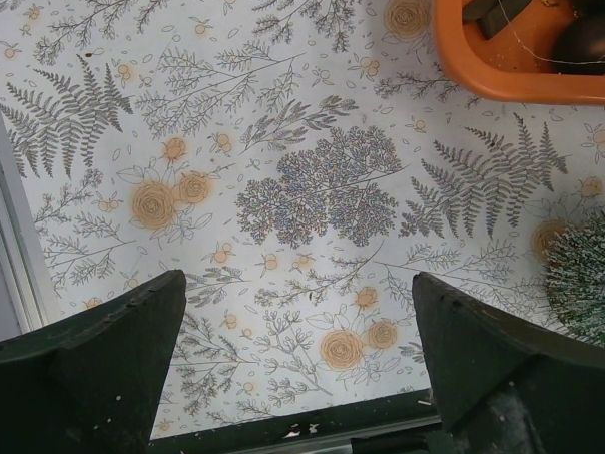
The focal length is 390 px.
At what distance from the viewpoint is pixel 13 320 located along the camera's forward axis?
0.40 meters

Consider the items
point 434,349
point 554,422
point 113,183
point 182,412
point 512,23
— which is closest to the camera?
point 554,422

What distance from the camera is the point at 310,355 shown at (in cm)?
37.0

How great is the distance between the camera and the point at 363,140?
34.5cm

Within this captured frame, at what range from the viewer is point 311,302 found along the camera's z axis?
14.33 inches

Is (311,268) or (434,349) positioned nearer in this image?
(434,349)

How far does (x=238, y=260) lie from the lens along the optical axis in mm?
362

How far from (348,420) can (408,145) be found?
0.27 metres

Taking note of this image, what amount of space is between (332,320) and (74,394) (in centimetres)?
30.2

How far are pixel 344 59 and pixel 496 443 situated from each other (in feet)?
1.04

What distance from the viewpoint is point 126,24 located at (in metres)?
0.34

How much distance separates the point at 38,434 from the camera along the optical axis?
6.8 centimetres

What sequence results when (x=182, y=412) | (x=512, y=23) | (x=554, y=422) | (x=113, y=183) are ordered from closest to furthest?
(x=554, y=422)
(x=512, y=23)
(x=113, y=183)
(x=182, y=412)

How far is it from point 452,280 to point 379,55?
0.21m

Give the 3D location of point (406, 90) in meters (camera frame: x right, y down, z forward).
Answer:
(0.090, -0.118, 0.338)

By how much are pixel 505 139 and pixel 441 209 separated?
0.08 m

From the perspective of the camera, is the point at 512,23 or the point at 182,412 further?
the point at 182,412

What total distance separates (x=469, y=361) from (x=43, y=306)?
0.41m

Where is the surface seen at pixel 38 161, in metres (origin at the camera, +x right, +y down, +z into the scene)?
(-0.247, -0.061, 0.361)

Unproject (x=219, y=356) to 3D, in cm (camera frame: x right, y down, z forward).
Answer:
(-7.9, 12.4, 37.4)

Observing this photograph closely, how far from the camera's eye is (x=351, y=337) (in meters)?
0.37

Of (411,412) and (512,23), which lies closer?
(512,23)

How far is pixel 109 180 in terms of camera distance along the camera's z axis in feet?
1.18
